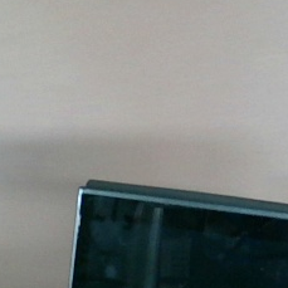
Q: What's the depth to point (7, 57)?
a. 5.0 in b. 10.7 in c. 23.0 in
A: b
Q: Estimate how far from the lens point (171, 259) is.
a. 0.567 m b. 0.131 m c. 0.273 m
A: b
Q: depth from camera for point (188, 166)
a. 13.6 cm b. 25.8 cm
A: b
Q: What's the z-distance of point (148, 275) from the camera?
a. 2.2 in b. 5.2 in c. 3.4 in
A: b
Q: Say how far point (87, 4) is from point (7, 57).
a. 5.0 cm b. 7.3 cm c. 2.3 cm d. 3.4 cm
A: a
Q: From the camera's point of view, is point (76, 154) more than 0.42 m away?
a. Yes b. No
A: b
